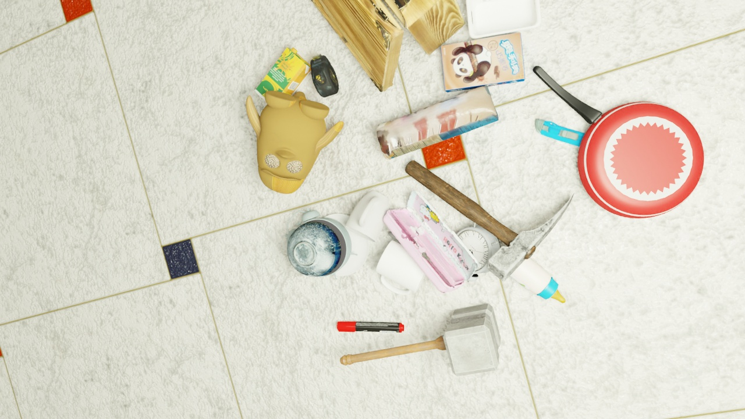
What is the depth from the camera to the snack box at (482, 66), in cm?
102.2
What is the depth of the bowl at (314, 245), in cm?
107.7
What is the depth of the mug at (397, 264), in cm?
109.1
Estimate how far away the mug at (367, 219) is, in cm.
107.1
